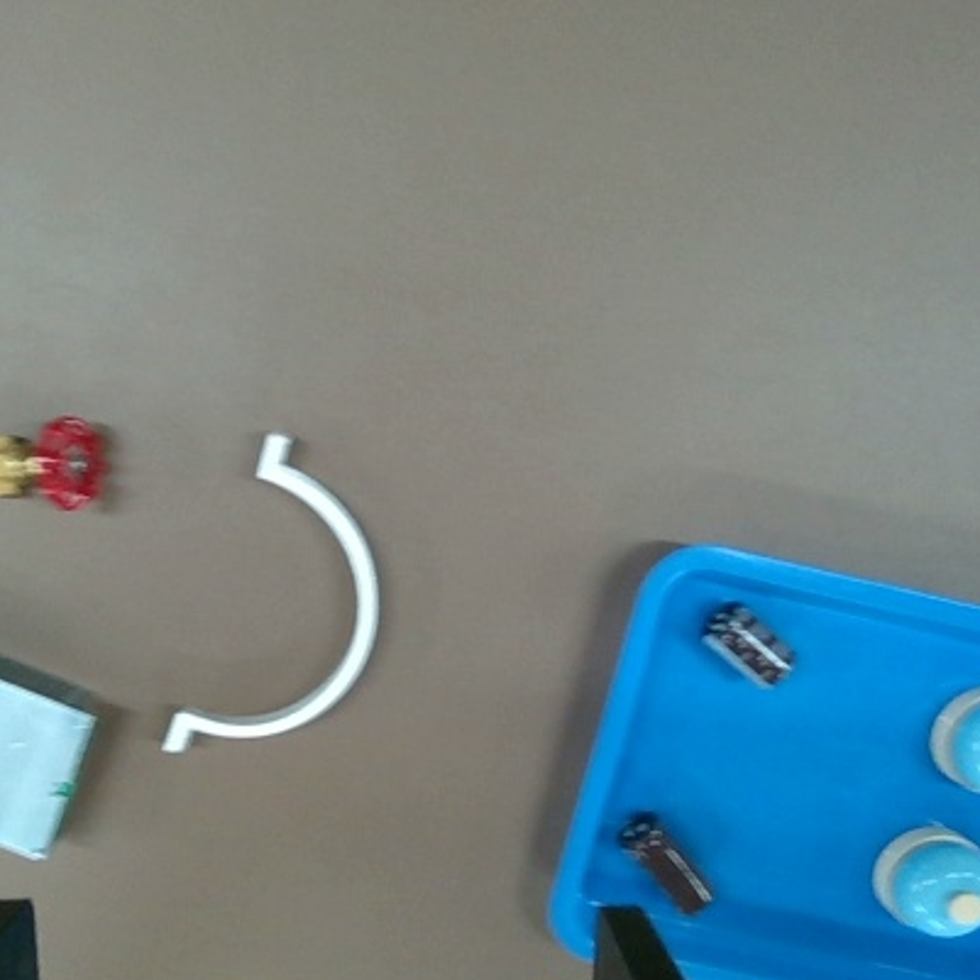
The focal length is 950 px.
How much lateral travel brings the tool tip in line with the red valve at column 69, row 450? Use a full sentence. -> For the fingers to line up with the red valve at column 69, row 450, the hand should shift 0.157 meters to the left.
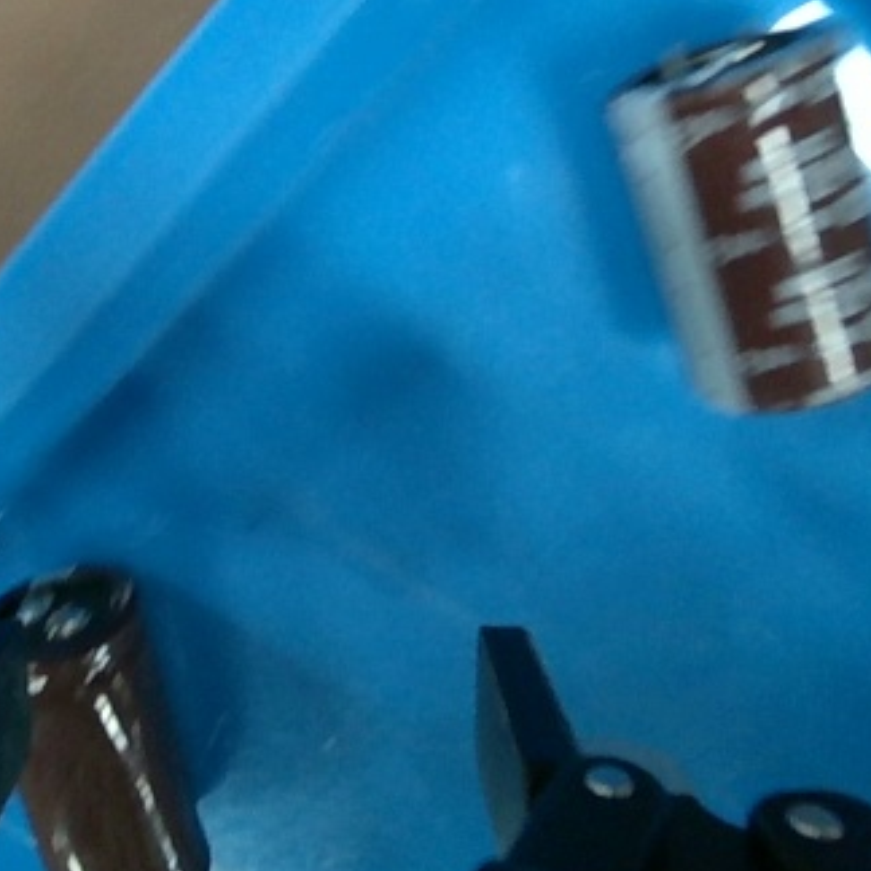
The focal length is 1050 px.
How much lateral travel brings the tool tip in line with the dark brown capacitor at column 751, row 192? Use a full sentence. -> For the fingers to line up with the dark brown capacitor at column 751, row 192, the hand should shift 0.065 meters to the right.
